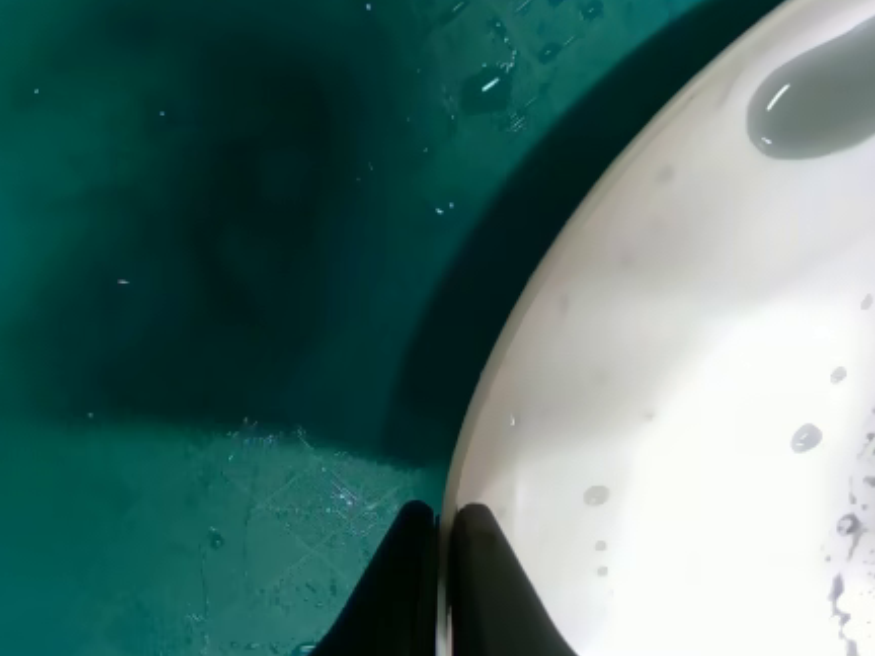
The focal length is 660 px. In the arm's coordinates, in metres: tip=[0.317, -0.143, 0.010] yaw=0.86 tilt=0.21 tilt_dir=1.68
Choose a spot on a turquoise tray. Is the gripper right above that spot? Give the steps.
Turquoise tray: at (98, 241)
Spot straight below the gripper: (425, 479)
Error right in the image ≈ -0.047 m
Error up in the image ≈ 0.042 m
Image right, in the arm's axes = (cos(yaw), sin(yaw)) = (cos(0.86), sin(0.86)) = (0.652, 0.758)
Image up, in the arm's axes = (-sin(yaw), cos(yaw)) = (-0.758, 0.652)
Move = error right · image right + error up · image up = -0.047 · (0.652, 0.758) + 0.042 · (-0.758, 0.652) = (-0.062, -0.008) m
Target = tip + move = (0.317, -0.143) + (-0.062, -0.008) = (0.255, -0.151) m
Length of the move = √((-0.062)² + (-0.008)²) = 0.063 m
Lined up (within 0.02 m)? 0.063 ≥ 0.02, so no
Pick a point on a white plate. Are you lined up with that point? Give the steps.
White plate: at (766, 383)
Spot straight below the gripper: (425, 479)
Error right in the image ≈ 0.055 m
Error up in the image ≈ 0.017 m
Image right, in the arm's axes = (cos(yaw), sin(yaw)) = (cos(0.86), sin(0.86)) = (0.652, 0.758)
Image up, in the arm's axes = (-sin(yaw), cos(yaw)) = (-0.758, 0.652)
Move = error right · image right + error up · image up = 0.055 · (0.652, 0.758) + 0.017 · (-0.758, 0.652) = (0.023, 0.053) m
Target = tip + move = (0.317, -0.143) + (0.023, 0.053) = (0.340, -0.090) m
Length of the move = √(0.023² + 0.053²) = 0.058 m
Lined up (within 0.02 m)? 0.058 ≥ 0.02, so no
